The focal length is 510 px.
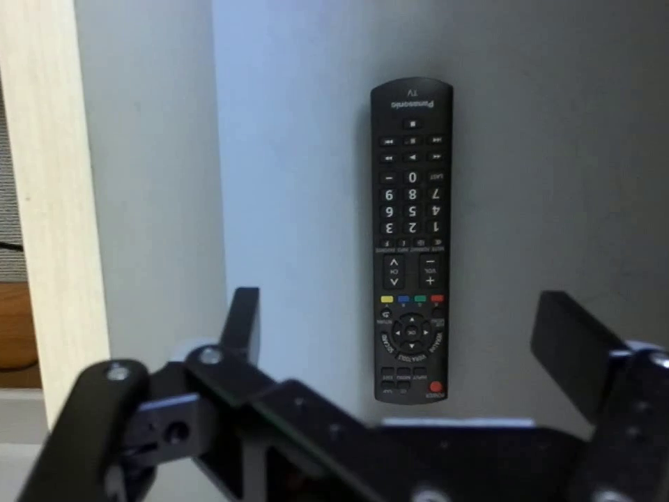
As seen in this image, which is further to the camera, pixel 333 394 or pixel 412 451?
pixel 333 394

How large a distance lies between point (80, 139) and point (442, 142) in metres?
0.222

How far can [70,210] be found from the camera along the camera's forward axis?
16.3 cm

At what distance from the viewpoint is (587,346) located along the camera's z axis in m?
0.135

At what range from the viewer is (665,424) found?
0.298 ft

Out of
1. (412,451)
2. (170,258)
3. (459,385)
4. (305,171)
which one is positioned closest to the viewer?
(412,451)

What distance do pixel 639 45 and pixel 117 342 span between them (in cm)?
34.0

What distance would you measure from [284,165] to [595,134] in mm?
199

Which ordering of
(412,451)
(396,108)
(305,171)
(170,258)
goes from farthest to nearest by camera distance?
(305,171), (396,108), (170,258), (412,451)

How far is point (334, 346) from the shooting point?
37.0cm

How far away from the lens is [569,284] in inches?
14.08

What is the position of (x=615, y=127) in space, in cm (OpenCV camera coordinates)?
(17.7, -7.8, 33.6)

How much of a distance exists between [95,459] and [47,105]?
0.120 metres

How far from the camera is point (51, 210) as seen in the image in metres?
0.163

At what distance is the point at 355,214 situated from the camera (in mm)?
348

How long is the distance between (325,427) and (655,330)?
1.161ft

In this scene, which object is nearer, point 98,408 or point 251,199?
point 98,408

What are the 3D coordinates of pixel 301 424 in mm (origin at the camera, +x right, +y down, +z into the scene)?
(-6, 29, 86)

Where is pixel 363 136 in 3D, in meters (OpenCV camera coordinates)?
(0.019, -0.075, 0.337)

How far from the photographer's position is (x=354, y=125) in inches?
13.20

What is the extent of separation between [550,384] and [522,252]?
9.9cm

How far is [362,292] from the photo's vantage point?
1.184ft

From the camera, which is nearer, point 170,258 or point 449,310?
point 170,258
